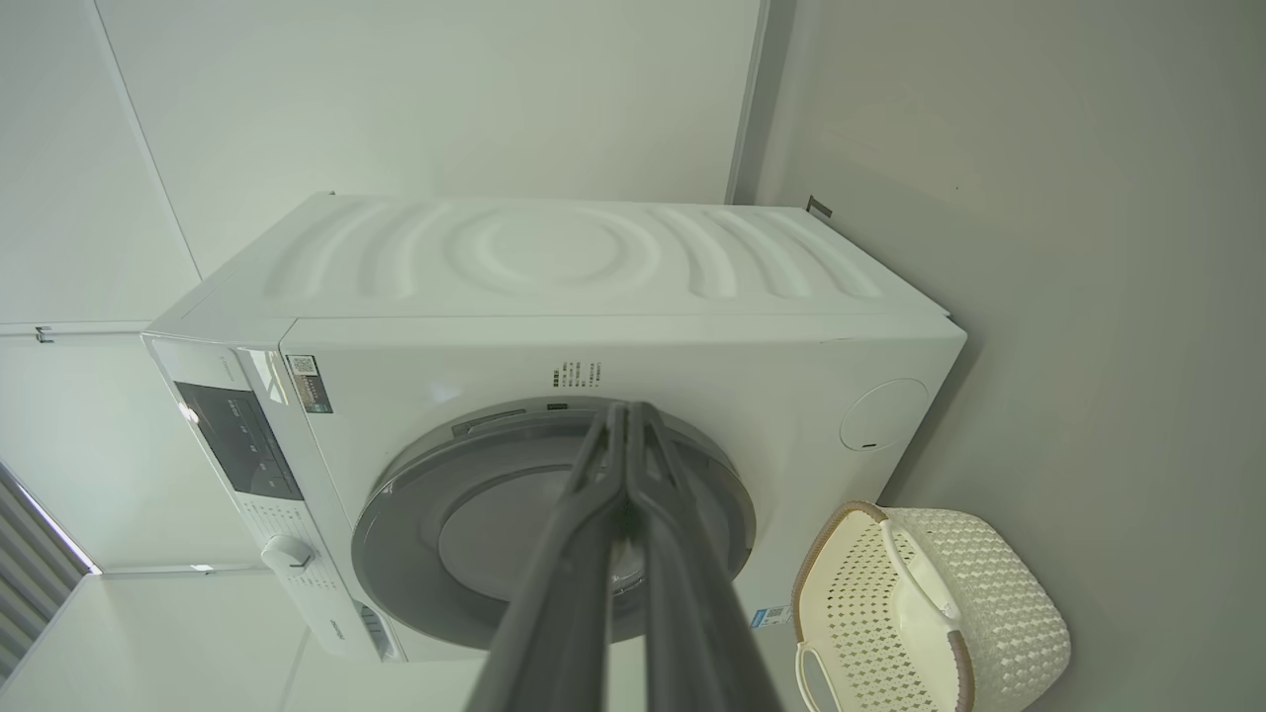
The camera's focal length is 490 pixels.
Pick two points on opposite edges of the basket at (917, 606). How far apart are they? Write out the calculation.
True size ≈ 29.8 cm
Endpoints: (793, 606), (1053, 606)
Size in pixels = 1053 - 793 = 260 px
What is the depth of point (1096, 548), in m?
0.42
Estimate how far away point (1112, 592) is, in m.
0.40
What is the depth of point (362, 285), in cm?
48.8
